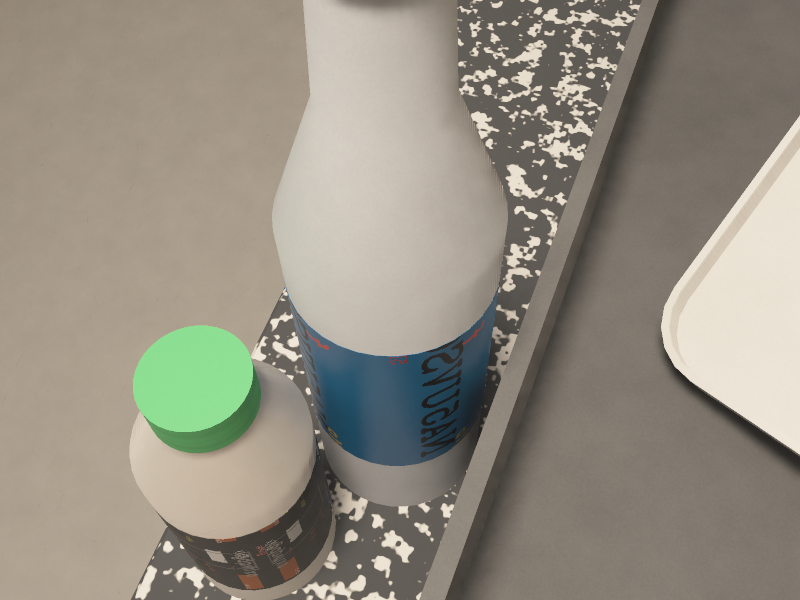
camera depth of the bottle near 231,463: 22.6 centimetres
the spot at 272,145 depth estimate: 163.7 centimetres
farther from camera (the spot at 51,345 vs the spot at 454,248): The spot at 51,345
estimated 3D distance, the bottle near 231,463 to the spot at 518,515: 13.0 centimetres
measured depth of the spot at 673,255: 37.6 centimetres
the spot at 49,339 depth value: 141.7 centimetres
